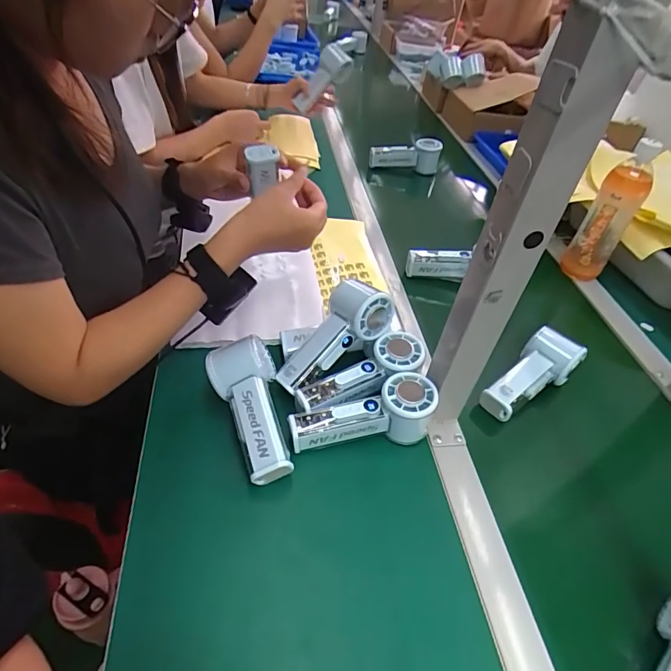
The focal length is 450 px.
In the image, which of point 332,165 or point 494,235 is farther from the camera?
point 332,165

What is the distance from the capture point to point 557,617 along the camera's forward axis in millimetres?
668

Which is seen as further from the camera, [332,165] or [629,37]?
[332,165]

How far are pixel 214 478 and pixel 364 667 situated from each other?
8.05 inches

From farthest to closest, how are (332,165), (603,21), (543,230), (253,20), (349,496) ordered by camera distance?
(253,20) → (332,165) → (349,496) → (543,230) → (603,21)

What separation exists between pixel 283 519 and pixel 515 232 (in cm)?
32.4

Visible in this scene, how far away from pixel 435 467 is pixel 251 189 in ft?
1.315

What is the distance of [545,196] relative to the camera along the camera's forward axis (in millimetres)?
320

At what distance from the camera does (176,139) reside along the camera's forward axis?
3.044 ft

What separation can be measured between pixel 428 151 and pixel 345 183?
0.712 feet

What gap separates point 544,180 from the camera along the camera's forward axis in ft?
1.011

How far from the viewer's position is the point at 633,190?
0.667 metres

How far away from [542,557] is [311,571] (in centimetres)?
52.7

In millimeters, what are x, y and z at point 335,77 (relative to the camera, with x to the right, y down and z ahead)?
(1, -632, 1111)

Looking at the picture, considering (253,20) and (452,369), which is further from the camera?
(253,20)

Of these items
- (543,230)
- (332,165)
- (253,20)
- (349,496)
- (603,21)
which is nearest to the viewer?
(603,21)

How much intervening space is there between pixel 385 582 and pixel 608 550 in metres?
0.441

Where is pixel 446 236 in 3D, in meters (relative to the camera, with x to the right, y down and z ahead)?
(0.309, -0.276, 1.265)

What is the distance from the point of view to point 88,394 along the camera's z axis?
0.456 m

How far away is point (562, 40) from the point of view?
289 millimetres

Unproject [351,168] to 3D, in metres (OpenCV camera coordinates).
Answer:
(0.039, -0.403, 1.094)

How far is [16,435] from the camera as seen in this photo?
0.595 meters

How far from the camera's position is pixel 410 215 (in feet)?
3.957
